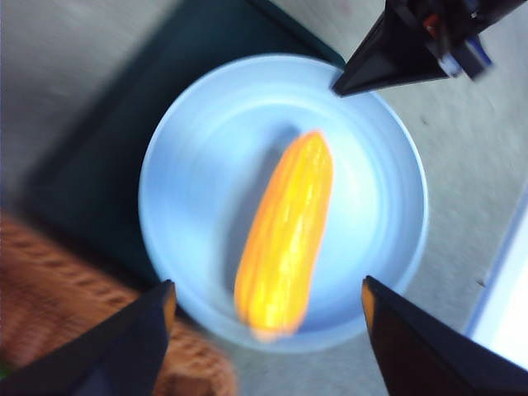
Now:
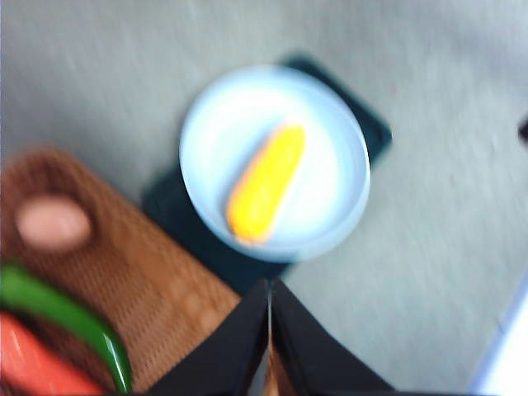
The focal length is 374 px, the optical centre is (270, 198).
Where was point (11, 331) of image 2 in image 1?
out of view
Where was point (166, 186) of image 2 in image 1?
[57, 170]
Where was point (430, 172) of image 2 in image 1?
[397, 113]
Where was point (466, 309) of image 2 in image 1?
[446, 272]
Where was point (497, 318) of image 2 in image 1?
[481, 276]
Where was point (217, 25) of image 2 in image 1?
out of view
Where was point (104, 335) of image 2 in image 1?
out of view
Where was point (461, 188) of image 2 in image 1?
[435, 128]
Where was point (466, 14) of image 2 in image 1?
out of view
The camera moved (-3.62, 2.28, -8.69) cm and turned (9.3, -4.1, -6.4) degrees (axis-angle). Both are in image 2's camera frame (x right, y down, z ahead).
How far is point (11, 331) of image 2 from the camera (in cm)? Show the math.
In image 1: out of view, so can't triangulate
Depth by eye: about 29.8 cm
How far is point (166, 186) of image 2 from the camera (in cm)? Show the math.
In image 1: (57, 170)
Lens distortion: small
Corrected for the turn = (57, 170) rotated by (-9.3, 4.1, 6.4) degrees = (93, 209)
Parallax in x = 93 - 166 = -73 px
Pixels from centre = 93 - 270 = -177 px
Depth = (focal length * move right - pixels from centre * move ahead) / parallax = (374 * (-3.62) - (-177) * (-8.69)) / (-73) = (-1353.88 - 1538.13) / (-73) = -2892.01 / (-73) = 39.6 cm
